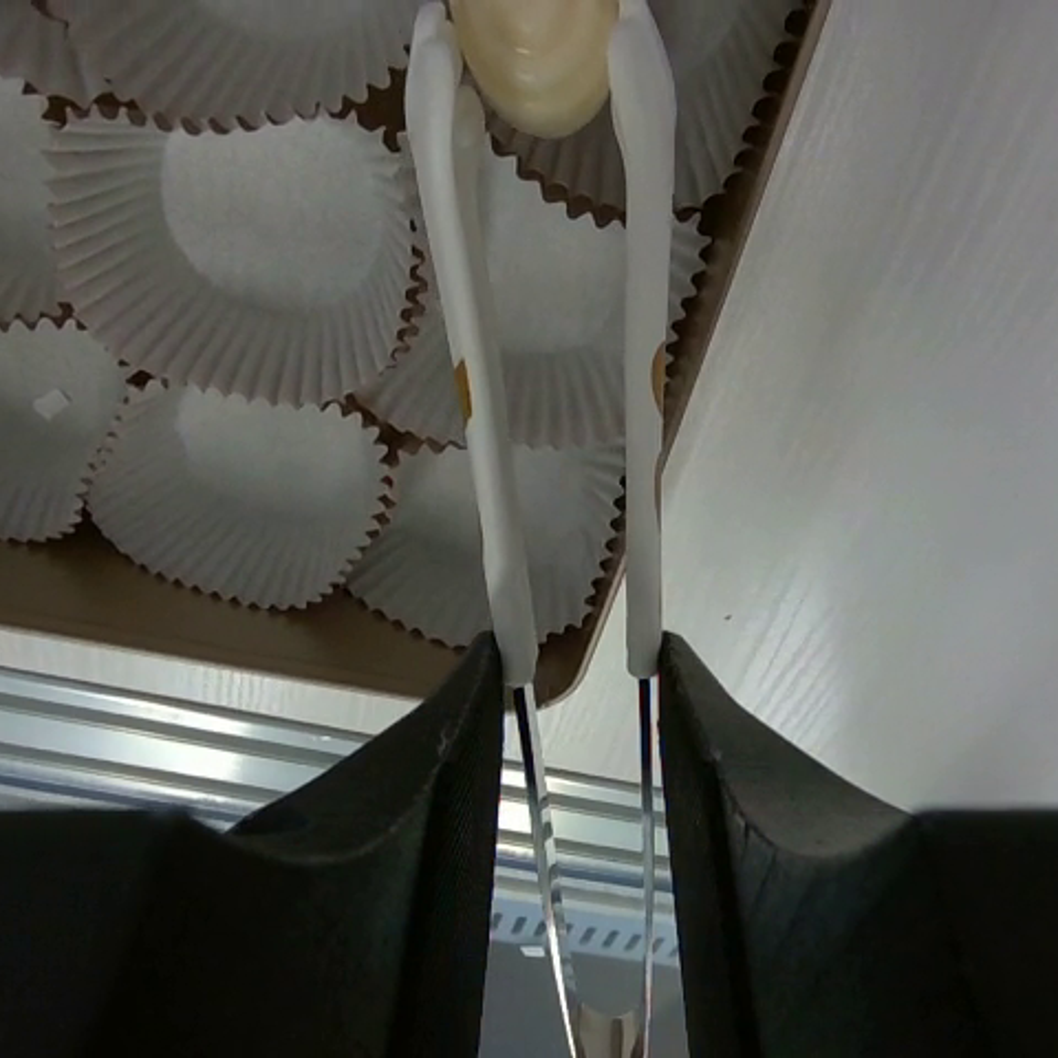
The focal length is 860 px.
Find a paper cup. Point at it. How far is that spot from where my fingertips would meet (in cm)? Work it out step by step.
Where the fingertips would meet: at (580, 652), depth ≈ 14.9 cm
Paper cup: at (250, 501), depth ≈ 22.3 cm
Forward = object depth - fingertip depth = 22.3 - 14.9 = 7.4 cm
Right of the fingertips ≈ -8.7 cm
Down from the fingertips ≈ -2.9 cm
Total distance = √(forward² + right² + down²) = √(7.4² + (-8.7)² + (-2.9)²) = 11.8 cm
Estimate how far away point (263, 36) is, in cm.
15.2
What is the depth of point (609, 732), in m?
0.31
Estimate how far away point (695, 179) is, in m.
0.16
